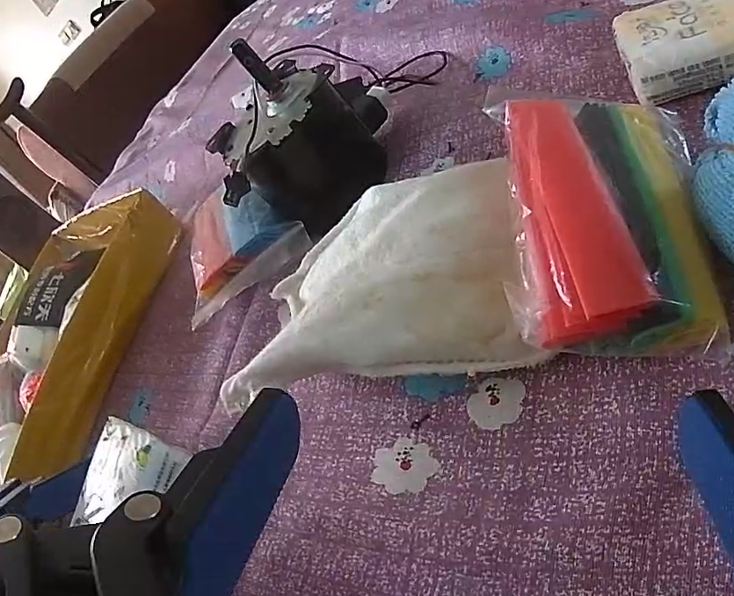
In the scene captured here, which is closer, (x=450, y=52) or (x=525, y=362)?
(x=525, y=362)

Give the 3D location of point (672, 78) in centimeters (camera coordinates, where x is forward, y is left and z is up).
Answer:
(14.9, -10.0, 7.4)

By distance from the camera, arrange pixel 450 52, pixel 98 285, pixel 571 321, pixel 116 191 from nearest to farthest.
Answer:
pixel 571 321
pixel 450 52
pixel 98 285
pixel 116 191

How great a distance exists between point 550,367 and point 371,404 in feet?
0.197

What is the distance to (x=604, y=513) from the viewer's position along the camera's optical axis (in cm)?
10.9

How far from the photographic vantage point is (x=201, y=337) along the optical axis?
0.262 meters

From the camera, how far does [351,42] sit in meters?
0.368

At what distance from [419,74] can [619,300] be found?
0.676 ft

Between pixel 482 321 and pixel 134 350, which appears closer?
pixel 482 321

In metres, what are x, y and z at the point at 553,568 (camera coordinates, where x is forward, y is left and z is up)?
(0.110, -0.040, -0.064)

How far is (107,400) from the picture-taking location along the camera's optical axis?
0.297 metres

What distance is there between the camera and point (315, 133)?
21.6 cm

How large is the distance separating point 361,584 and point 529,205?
0.379ft

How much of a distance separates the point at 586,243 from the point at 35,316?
0.393m

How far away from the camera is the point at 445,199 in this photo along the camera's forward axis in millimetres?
162

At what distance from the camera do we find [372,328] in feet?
0.503

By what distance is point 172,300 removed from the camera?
30.7 centimetres

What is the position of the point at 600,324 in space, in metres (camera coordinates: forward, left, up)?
(0.113, -0.052, -0.007)

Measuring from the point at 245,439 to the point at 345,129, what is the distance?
16.2 cm

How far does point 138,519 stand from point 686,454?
103mm

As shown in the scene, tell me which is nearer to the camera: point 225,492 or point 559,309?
point 225,492

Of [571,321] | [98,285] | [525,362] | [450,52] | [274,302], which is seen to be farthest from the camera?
[98,285]

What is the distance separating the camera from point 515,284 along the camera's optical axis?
13.4 centimetres
